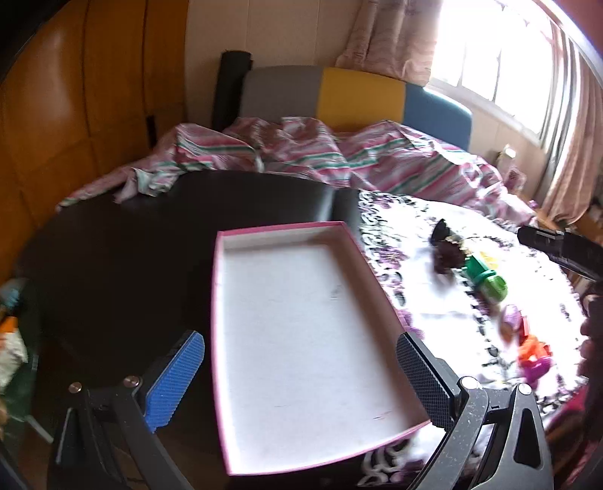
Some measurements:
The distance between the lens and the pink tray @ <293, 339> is 237 mm.
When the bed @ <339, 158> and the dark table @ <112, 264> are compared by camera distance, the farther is the bed.
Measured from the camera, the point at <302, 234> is 345 mm away.
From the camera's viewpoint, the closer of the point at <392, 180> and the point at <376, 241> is the point at <376, 241>.
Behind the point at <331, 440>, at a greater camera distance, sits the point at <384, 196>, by 347 mm.
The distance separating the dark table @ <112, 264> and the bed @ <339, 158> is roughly 666 mm.
